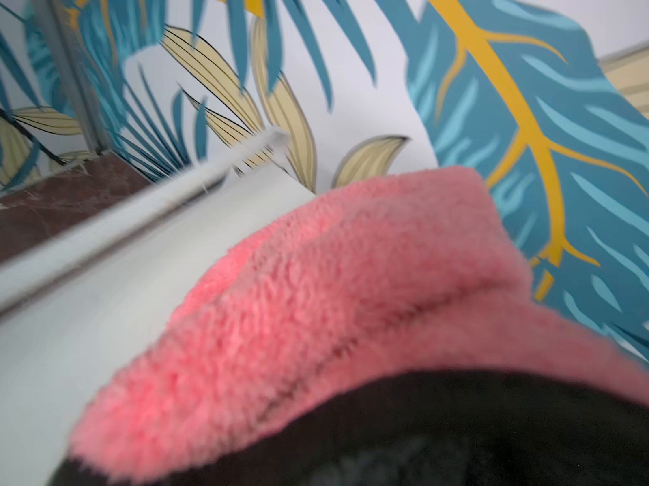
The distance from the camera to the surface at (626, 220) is 24.9 cm.
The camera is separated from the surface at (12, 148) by 46.4 cm.
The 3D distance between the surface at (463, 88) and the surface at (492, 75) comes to 2.3 cm.
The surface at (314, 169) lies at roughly 37.9 cm from the camera.
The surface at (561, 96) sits 22.5 cm from the camera.
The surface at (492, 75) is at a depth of 23.8 cm.
